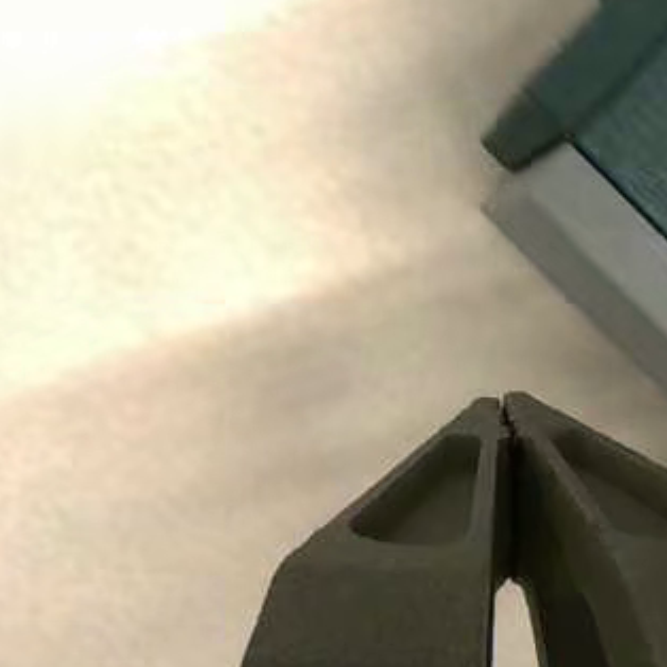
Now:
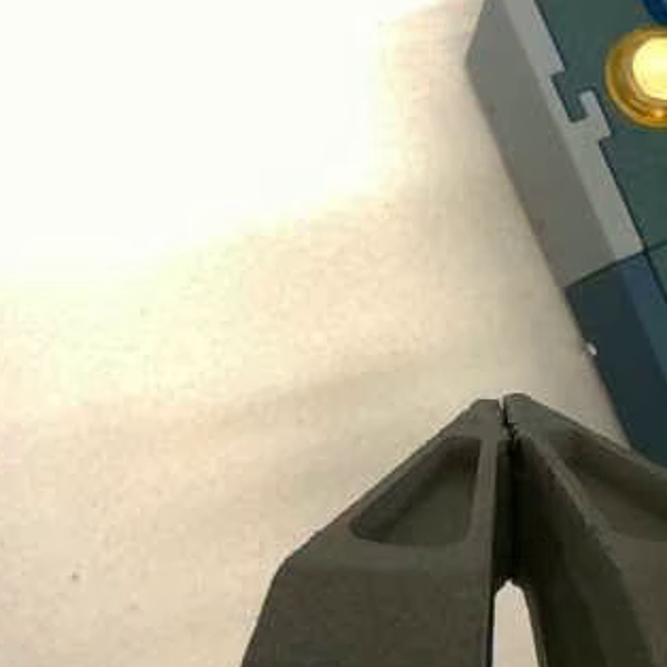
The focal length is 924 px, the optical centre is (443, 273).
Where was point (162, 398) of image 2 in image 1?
[54, 600]
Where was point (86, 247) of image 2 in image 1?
out of view
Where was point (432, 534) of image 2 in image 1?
on the gripper
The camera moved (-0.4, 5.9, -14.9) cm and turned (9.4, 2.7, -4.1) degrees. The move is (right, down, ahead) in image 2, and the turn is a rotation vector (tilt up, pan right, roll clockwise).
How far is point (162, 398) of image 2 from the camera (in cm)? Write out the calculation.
Match in image 1: (54, 600)
Lens distortion: small
Without the rotation = (54, 600) rotated by (-9.4, -2.7, 4.1) degrees = (-61, 759)
Disparity in y = 759 − 398 = 361 px
Pixels from centre = 759 − 273 = 486 px
Depth = (focal length × move down − pixels from centre × move ahead) ÷ disparity = (924 × 5.9 − 486 × (-14.9)) ÷ 361 = (5451.6 − (-7241.4)) ÷ 361 = 12693 ÷ 361 = 35.2 cm
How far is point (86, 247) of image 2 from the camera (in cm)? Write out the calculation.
Match in image 1: out of view, so can't triangulate
Depth by eye ≈ 35.5 cm
